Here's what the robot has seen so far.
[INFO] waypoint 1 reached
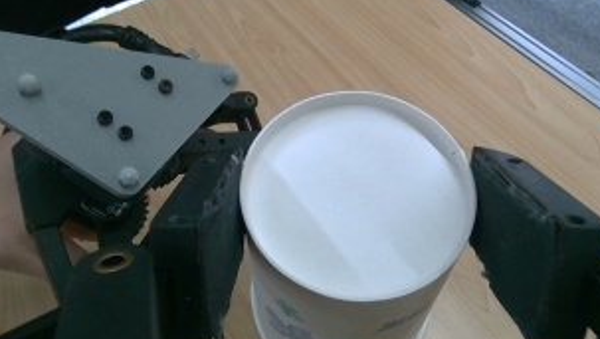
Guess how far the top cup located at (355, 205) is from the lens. 9.2 cm, roughly.
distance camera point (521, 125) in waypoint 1 Close to 36.8 cm.
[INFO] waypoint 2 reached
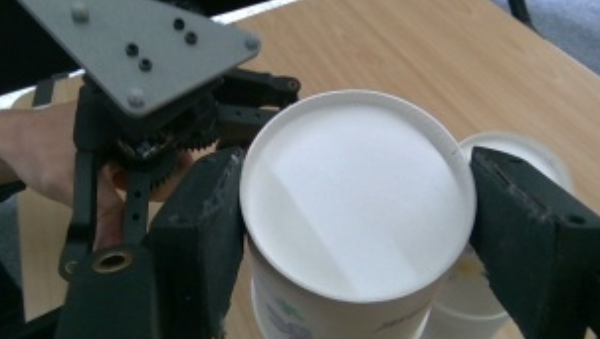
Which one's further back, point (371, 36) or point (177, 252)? Point (371, 36) is farther.
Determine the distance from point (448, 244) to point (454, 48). I'd say 47.2 cm.
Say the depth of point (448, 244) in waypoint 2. Somewhere near 8.6 cm.
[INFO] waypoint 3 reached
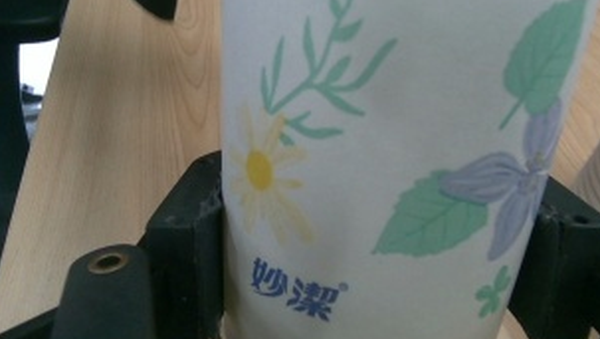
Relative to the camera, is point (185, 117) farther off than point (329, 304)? yes
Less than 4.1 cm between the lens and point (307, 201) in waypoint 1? no
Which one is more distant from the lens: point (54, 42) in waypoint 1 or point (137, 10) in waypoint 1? Point (137, 10) in waypoint 1 is more distant.
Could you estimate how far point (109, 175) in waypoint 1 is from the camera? Close to 12.7 cm.
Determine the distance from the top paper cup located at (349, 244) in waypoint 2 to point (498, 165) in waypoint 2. They're about 3.6 cm apart.
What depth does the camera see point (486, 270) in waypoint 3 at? 6.8 cm from the camera.
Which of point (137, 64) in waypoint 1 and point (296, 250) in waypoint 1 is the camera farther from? Point (137, 64) in waypoint 1, it's more distant.
